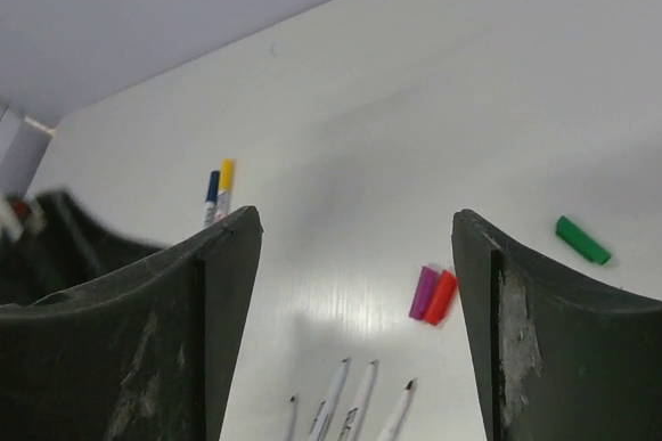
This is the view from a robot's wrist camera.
[request] Determine if the green cap near 581,239 sits right or left of the magenta cap near 424,291 in the picture.
[reply] right
[request] Picture the gripper moving 4 centimeters forward the way it points: would its fingertips end up short of the green cap near 581,239?
[reply] yes
[request] Is a 2.7 centimeters forward movement of the gripper going to overshoot the magenta cap near 424,291 with the fingertips?
[reply] no
